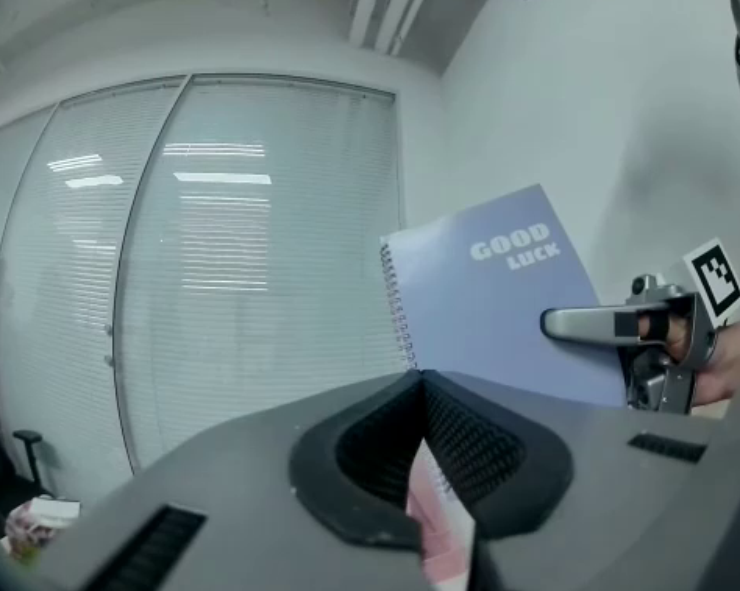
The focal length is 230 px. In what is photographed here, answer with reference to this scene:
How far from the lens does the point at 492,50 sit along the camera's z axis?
59.0cm

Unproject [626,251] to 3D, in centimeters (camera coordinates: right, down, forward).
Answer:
(56.3, -7.4, 33.0)

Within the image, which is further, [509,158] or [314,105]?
[314,105]

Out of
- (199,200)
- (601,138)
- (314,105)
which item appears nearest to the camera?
(601,138)

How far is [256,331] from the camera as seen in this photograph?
759 mm

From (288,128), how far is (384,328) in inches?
35.17

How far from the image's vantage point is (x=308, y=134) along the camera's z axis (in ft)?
2.77

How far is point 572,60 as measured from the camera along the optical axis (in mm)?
309

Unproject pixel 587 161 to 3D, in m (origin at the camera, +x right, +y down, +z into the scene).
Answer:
(0.549, -0.331, 0.379)

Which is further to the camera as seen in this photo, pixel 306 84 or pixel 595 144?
pixel 306 84

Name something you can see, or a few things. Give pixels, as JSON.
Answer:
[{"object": "notebook", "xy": [487, 297]}]

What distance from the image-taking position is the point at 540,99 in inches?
17.98

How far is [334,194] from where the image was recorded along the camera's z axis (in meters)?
0.85

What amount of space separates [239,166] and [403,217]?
0.67 m

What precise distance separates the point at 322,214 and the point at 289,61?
0.86m

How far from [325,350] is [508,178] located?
0.86m

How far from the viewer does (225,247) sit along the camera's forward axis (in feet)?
2.48

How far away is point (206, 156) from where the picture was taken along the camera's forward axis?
0.75m
